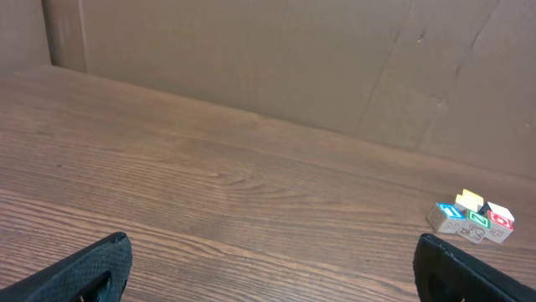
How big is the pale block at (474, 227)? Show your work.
True size ≈ 3.7 cm
Endpoints: (469, 239), (480, 215)
Size in the image = √((480 − 469)² + (239 − 215)²) = 26 px
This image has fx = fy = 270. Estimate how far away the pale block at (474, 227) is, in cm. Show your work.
Depth = focal length × true size / size in the image = 270 × 3.7 / 26 = 38.4 cm
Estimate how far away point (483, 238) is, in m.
0.397
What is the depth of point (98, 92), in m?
0.548
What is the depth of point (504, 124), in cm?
58.2
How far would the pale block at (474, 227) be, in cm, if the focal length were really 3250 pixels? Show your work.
Depth = focal length × true size / size in the image = 3250 × 3.7 / 26 = 462.5 cm
